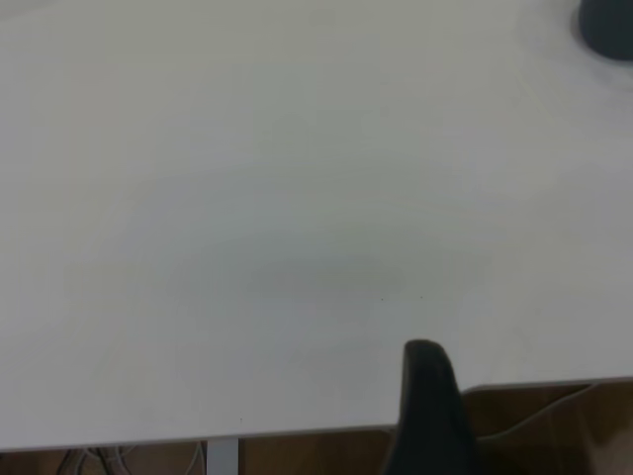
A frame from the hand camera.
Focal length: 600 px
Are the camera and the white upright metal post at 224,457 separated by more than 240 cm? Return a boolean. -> false
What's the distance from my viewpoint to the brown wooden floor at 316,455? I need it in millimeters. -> 1259 mm
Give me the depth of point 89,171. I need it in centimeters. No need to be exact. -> 55 cm
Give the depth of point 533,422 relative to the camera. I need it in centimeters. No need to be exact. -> 125 cm
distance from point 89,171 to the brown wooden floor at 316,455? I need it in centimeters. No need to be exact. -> 89 cm
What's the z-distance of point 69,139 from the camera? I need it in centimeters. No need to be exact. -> 57 cm
